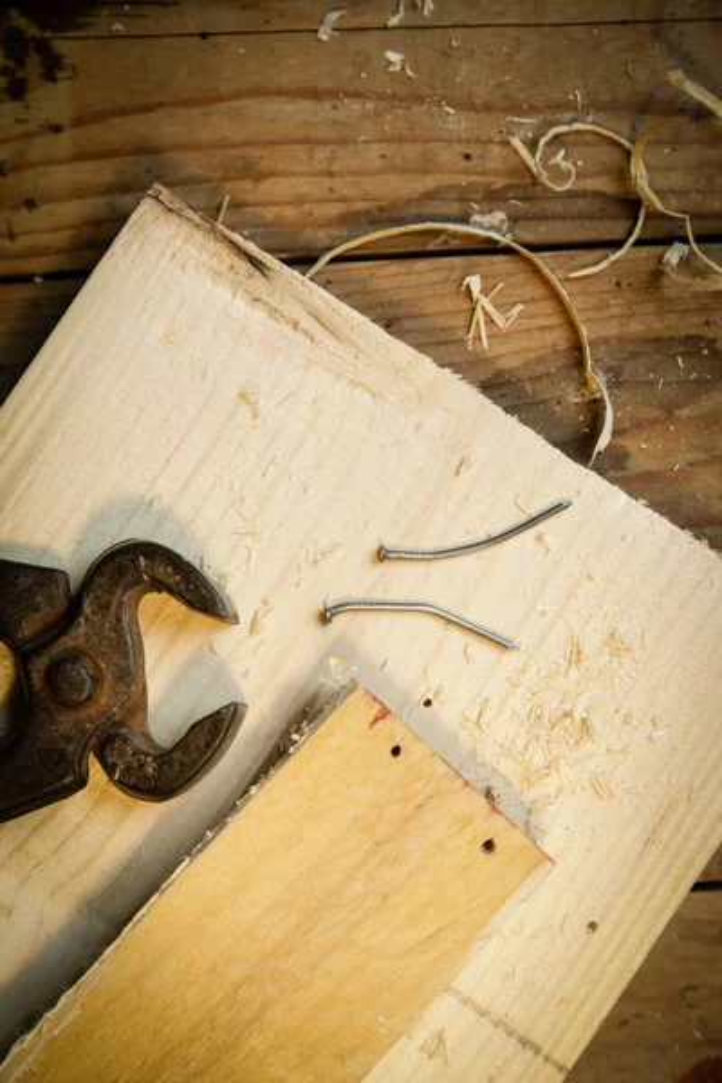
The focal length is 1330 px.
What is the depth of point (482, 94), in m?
0.355
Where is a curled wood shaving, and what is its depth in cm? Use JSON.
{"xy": [536, 262], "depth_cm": 35.0}
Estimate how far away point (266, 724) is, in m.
0.313
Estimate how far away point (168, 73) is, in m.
0.346
